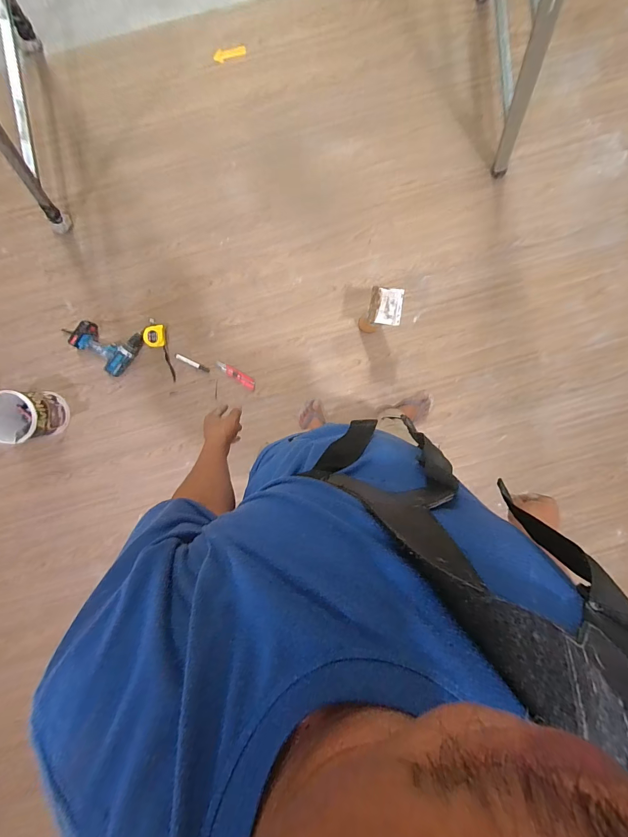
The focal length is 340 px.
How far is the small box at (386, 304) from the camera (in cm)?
104.5
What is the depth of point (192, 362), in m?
1.321
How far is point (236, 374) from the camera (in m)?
1.326
